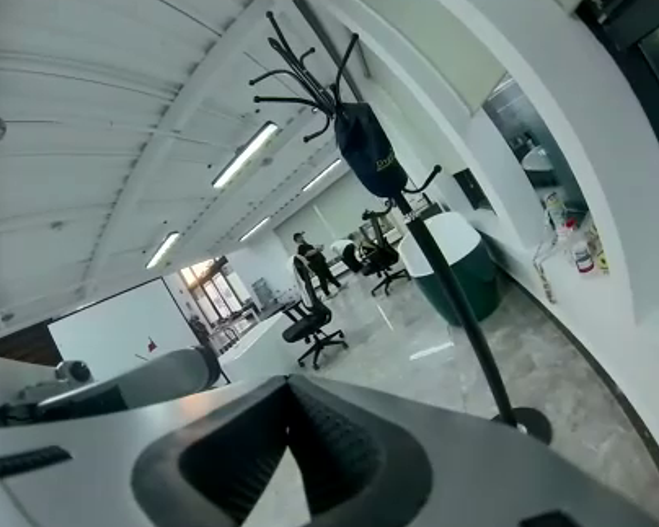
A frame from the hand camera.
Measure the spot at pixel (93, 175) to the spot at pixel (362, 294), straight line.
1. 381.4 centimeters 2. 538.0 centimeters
1
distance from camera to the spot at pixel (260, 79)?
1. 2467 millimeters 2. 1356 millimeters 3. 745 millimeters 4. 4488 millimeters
3
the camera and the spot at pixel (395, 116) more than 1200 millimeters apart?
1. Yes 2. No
1
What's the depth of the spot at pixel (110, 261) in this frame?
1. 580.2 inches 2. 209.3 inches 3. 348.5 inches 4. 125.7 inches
4
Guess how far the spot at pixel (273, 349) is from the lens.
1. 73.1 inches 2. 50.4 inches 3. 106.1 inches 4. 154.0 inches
3
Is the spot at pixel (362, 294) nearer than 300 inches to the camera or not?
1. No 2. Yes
2
